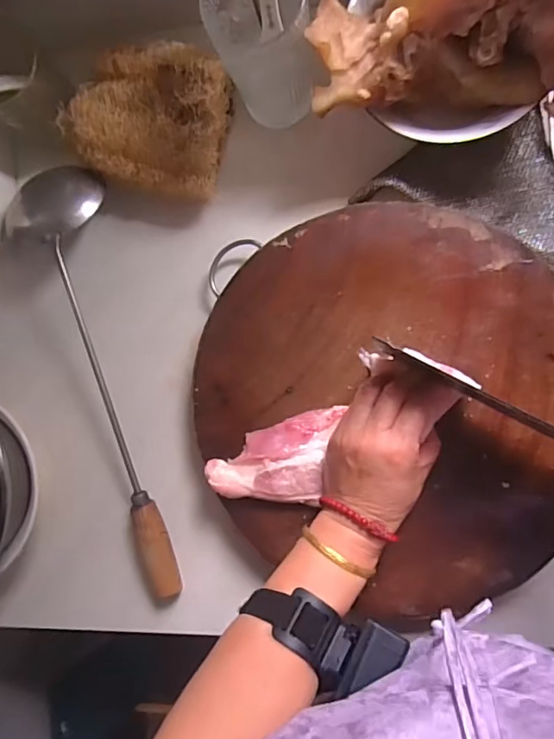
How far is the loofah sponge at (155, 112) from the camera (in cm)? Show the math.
Endpoints: (57, 121), (230, 121)
Real span ≈ 15.8 cm
Span in pixels = 230 − 57 = 173 px
Focal length ≈ 500 px
Distance = focal length × real span / span in pixels = 500 × 15.8 / 173 = 45.7 cm
